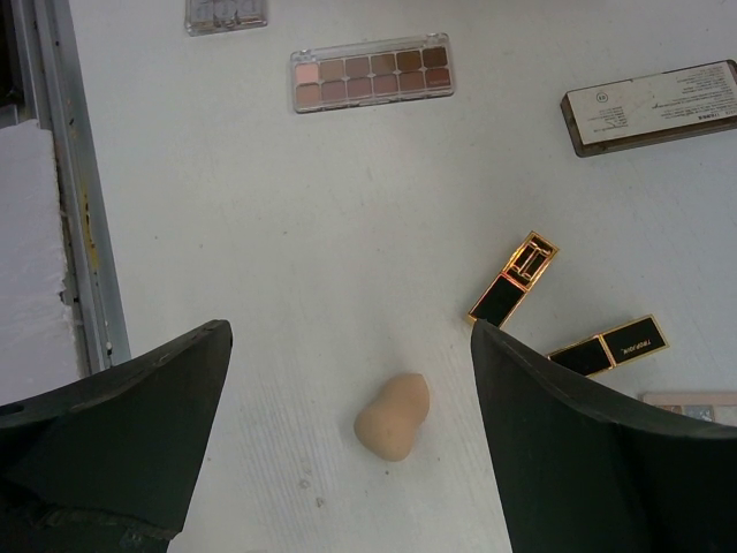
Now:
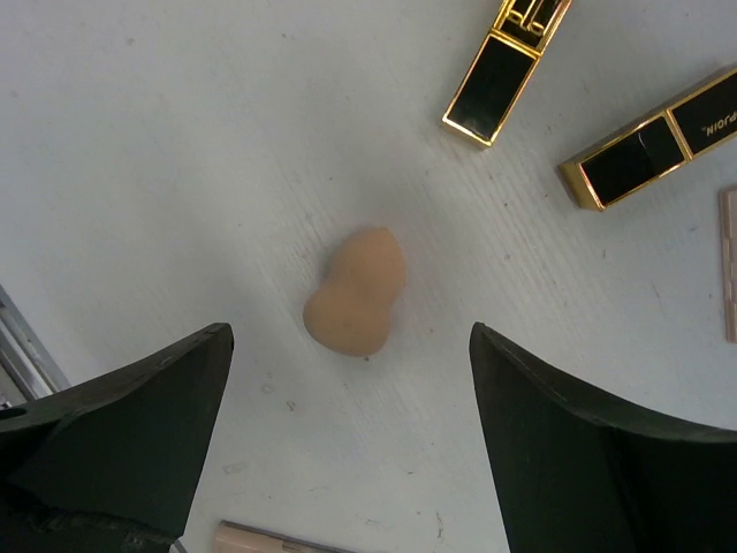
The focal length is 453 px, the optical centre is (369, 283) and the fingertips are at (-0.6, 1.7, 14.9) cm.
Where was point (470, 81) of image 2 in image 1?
[486, 296]
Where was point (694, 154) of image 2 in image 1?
[617, 364]
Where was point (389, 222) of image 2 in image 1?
[424, 372]
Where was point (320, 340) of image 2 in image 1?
[364, 441]
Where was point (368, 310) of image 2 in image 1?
[403, 424]
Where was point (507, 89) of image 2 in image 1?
[507, 306]
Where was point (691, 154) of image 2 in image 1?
[615, 363]
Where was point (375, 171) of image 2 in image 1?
[418, 338]
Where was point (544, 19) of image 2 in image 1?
[531, 272]
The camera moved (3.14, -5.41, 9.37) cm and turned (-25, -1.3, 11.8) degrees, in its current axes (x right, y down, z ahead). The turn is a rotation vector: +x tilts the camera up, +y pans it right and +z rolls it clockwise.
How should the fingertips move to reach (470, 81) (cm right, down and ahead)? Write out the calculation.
Same point in image 1: (486, 296)
Lens distortion: small, but the shift is too small to rely on once the turn is undone
Depth: about 17.3 cm
Right of the camera = (x - centre x) * depth / focal length = (470 - 369) * 17.3 / 453 = 3.9 cm
Down from the camera = (y - centre y) * depth / focal length = (81 - 283) * 17.3 / 453 = -7.7 cm
Offset = (right, down, depth) - fingertips = (3.9, -7.7, 17.3) - (-0.6, 1.7, 14.9) = (4.5, -9.4, 2.4) cm
Would closing now pinch that exact spot? no
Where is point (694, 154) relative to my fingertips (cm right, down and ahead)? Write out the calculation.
Same point in image 1: (617, 364)
Lens distortion: small
Without the rotation = (617, 364) rotated by (25, 1.3, -11.8) degrees = (633, 106)
Shift in x = 633 - 694 = -61 px
Pixels from centre = 633 - 369 = 264 px
Depth = (focal length * move right - pixels from centre * move ahead) / shift = (453 * 3.14 - 264 * 9.37) / (-61) = (1422.42 - 2473.68) / (-61) = -1051.26 / (-61) = 17.2 cm
Right of the camera: about 12.6 cm
Down from the camera: about -4.9 cm
Offset = (right, down, depth) - fingertips = (12.6, -4.9, 17.2) - (-0.6, 1.7, 14.9) = (13.2, -6.6, 2.3) cm
Would closing now pinch that exact spot? no
